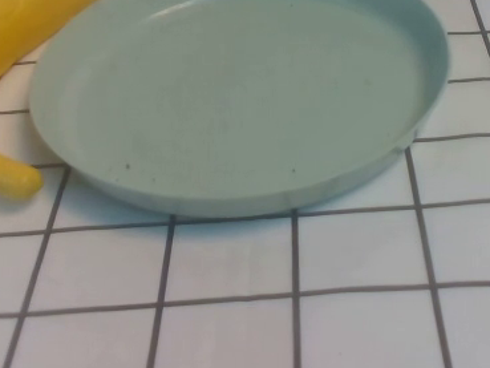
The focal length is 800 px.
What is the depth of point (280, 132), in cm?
34.5
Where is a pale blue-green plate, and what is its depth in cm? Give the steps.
Pixel: (241, 80)
Edge pixels: (30, 108), (448, 66)
Apparent size = √((448 - 30)² + (108 - 66)²) = 420 px
Physical size ≈ 18.1 cm
Distance from the camera = focal length × physical size / apparent size = 800 × 18.1 / 420 = 34.5 cm
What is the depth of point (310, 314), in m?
0.28
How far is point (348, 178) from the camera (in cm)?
30.6
